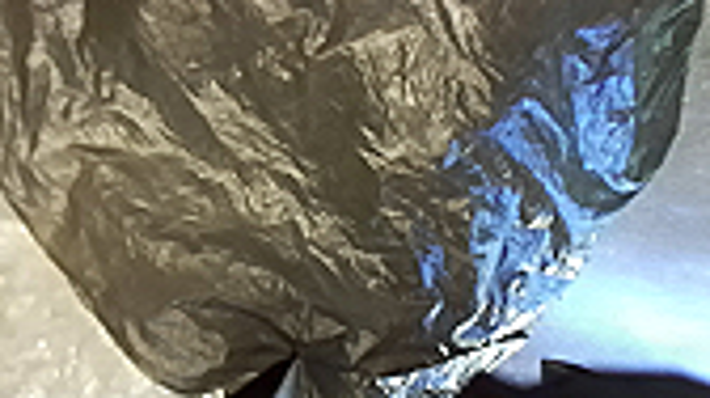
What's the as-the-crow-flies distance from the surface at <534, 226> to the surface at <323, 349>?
86 mm
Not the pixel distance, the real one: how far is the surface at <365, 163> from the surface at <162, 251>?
64 mm
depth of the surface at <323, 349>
117 mm
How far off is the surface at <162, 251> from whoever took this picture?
110 mm
